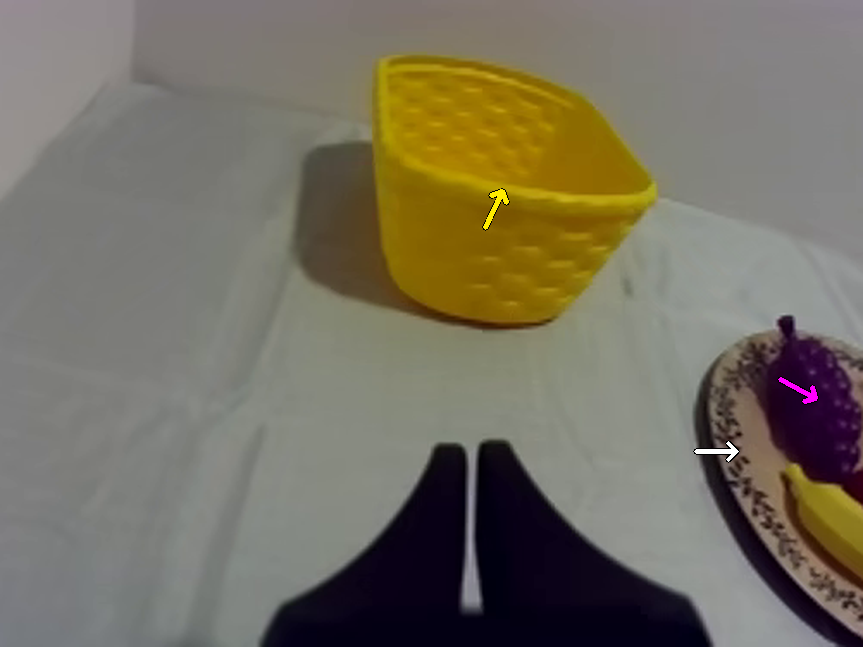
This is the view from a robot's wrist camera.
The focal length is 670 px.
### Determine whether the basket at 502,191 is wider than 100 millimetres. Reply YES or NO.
YES

